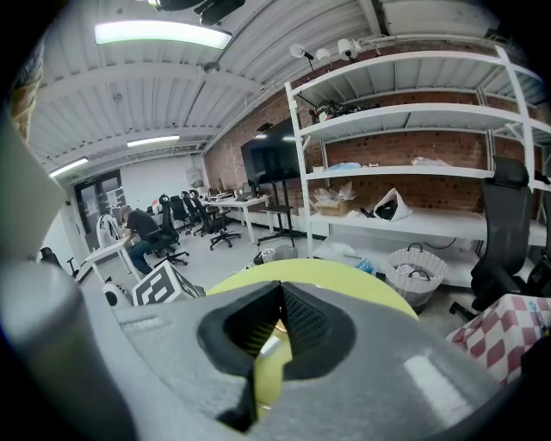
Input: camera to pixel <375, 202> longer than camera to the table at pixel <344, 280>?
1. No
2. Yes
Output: 2
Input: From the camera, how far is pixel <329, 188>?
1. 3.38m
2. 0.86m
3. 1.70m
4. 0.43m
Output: 3
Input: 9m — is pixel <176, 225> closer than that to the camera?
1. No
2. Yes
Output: 2
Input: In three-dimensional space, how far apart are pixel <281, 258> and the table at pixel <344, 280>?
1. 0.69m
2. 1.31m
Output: 2
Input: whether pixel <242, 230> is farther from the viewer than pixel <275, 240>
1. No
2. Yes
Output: 2
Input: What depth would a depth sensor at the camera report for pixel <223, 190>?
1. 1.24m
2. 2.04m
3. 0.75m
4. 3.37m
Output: 4
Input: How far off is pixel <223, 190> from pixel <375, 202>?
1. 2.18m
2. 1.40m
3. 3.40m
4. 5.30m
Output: 3
